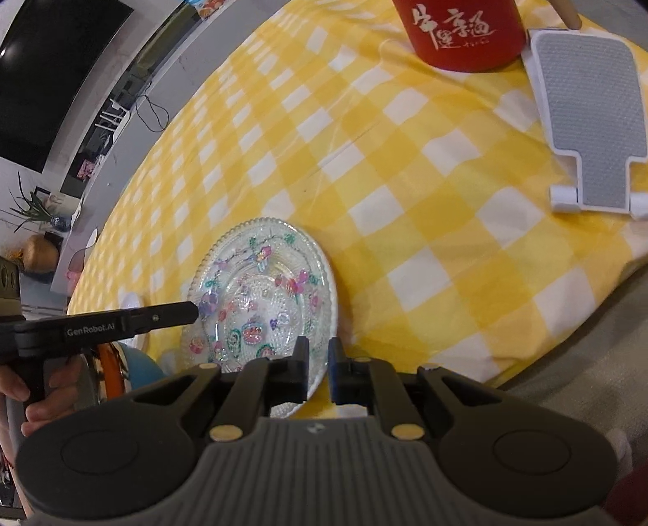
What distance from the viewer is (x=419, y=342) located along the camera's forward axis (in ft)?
0.513

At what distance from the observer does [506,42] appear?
0.137 metres

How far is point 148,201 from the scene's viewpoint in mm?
438

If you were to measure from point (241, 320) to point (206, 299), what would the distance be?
0.048 metres

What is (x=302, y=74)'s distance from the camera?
0.953 feet

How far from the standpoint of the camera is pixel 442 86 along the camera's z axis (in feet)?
0.602

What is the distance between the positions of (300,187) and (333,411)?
0.166 m

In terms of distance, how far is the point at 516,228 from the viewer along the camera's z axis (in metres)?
0.139

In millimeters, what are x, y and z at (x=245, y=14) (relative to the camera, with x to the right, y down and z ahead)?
(-383, -1247, 1140)

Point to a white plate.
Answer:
[328,298]

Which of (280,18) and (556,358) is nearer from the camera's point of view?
(556,358)

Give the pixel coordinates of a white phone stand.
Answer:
(592, 137)

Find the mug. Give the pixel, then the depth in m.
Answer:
(459,29), 0.137 m

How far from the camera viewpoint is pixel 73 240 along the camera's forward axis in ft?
5.654

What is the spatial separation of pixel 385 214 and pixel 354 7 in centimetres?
29.9

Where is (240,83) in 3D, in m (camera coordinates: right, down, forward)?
(-0.116, -0.254, 0.372)

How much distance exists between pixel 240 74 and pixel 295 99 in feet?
0.574

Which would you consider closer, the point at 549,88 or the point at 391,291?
the point at 549,88

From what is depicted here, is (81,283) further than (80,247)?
No

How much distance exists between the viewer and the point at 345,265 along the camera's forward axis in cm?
19.7
